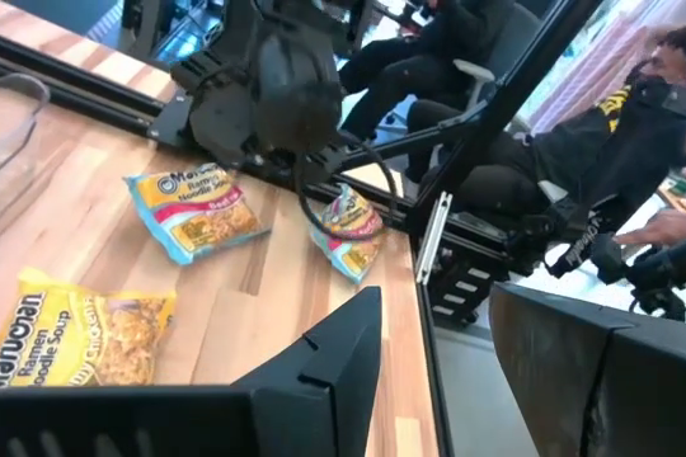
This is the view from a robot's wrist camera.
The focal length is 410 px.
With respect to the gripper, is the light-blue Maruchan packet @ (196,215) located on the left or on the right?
Left.
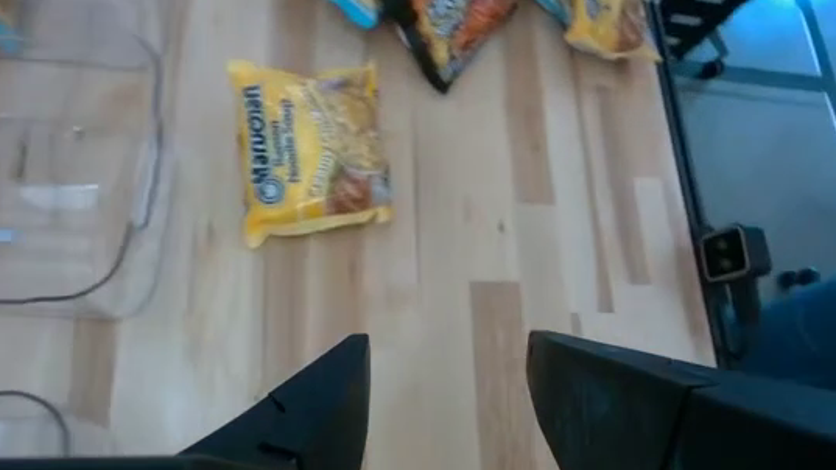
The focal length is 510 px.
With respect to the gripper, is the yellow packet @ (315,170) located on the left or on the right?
Left.
